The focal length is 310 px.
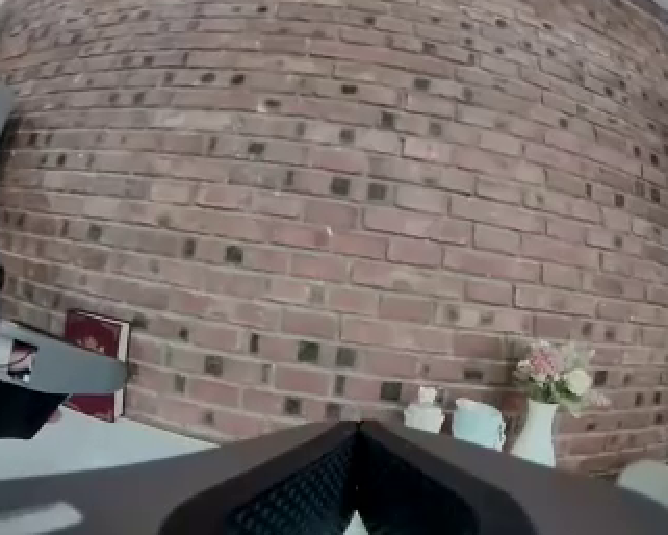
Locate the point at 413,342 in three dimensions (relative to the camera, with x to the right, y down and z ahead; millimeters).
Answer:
(159, 153, 614)

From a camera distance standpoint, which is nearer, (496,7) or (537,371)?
(537,371)

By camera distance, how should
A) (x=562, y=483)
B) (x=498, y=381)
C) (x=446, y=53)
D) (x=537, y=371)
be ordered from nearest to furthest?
(x=562, y=483) → (x=537, y=371) → (x=498, y=381) → (x=446, y=53)

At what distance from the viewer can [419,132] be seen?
0.651 metres

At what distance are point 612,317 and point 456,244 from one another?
46.0 centimetres

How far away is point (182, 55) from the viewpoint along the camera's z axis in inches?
26.97

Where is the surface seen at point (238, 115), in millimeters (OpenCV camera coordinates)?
(-220, -343, 664)

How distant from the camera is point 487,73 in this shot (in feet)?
2.167

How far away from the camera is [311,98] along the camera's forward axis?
26.11 inches

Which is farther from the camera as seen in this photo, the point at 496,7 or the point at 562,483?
the point at 496,7

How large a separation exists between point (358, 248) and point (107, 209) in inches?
23.31

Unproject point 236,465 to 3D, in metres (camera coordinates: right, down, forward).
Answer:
(-0.026, 0.050, 0.071)

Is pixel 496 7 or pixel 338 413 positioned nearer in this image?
pixel 338 413

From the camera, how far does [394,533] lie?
0.080 m

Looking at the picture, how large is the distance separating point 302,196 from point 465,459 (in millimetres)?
611

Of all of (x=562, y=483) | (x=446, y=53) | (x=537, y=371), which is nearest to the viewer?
(x=562, y=483)

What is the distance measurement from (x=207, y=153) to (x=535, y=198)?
75.3 centimetres

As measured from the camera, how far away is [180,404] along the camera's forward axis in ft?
2.010

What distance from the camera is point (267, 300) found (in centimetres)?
62.8

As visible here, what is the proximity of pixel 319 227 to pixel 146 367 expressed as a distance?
48.2cm

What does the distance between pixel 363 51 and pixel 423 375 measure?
2.494 ft

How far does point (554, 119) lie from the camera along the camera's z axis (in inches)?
25.47

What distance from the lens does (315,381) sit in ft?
2.008
